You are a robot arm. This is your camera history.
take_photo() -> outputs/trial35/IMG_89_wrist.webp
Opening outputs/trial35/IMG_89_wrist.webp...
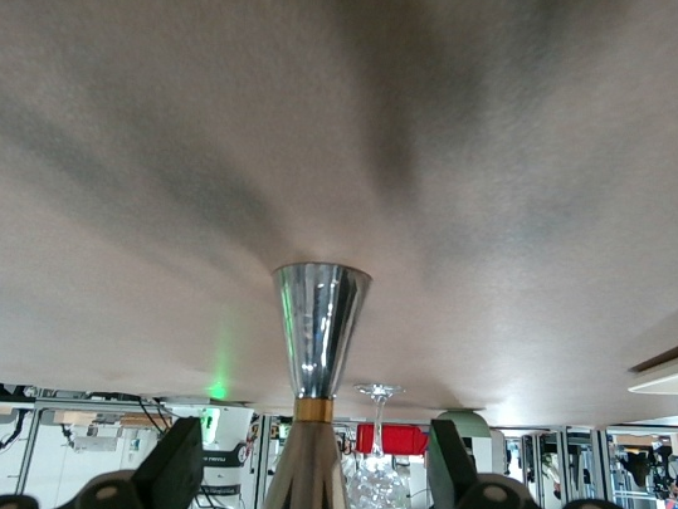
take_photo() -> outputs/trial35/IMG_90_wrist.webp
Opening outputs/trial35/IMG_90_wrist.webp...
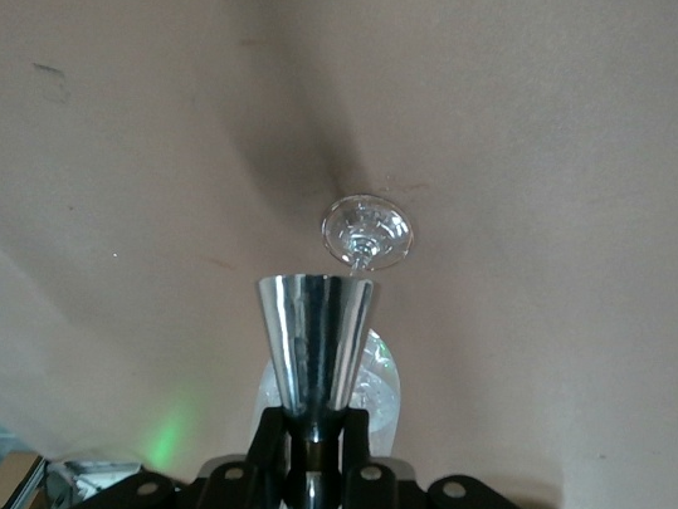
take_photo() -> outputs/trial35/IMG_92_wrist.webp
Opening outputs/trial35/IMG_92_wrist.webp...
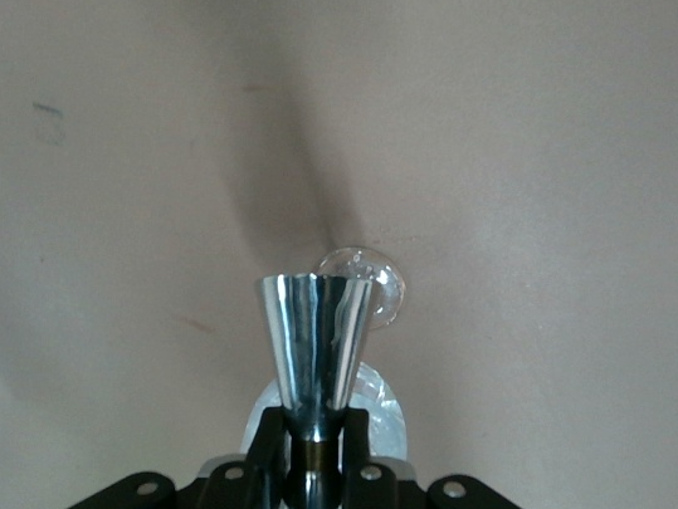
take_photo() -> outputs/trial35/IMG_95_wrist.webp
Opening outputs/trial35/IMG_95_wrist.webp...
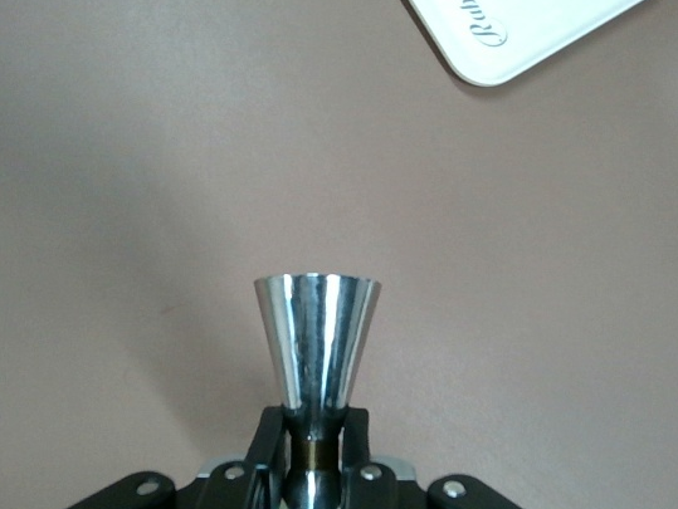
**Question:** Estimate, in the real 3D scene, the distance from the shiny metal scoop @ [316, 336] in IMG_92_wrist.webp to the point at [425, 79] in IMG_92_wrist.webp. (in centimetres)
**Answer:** 19.6 centimeters

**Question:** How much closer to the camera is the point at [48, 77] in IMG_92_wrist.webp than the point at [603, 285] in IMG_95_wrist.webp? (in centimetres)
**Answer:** 7.7 centimeters

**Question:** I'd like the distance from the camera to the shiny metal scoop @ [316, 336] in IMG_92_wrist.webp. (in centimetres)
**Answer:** 14.3 centimeters

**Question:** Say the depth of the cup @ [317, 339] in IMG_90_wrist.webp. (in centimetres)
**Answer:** 13.8 centimeters

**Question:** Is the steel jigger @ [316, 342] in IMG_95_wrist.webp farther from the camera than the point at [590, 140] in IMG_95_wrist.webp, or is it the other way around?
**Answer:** The point at [590, 140] in IMG_95_wrist.webp

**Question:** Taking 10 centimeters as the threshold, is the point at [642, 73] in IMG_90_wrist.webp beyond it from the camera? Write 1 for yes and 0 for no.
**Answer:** 1

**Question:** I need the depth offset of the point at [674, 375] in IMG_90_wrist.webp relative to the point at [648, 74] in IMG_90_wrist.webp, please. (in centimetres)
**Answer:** 14.9 centimeters

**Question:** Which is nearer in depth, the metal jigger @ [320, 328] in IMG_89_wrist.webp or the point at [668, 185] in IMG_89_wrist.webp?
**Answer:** The point at [668, 185] in IMG_89_wrist.webp

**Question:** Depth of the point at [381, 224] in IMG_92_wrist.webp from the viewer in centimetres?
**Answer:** 32.7 centimeters

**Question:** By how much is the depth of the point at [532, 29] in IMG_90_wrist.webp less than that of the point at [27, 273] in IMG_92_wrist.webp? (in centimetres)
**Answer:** 12.9 centimeters

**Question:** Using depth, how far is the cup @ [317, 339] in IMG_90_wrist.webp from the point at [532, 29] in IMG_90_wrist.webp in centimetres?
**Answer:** 21.3 centimeters

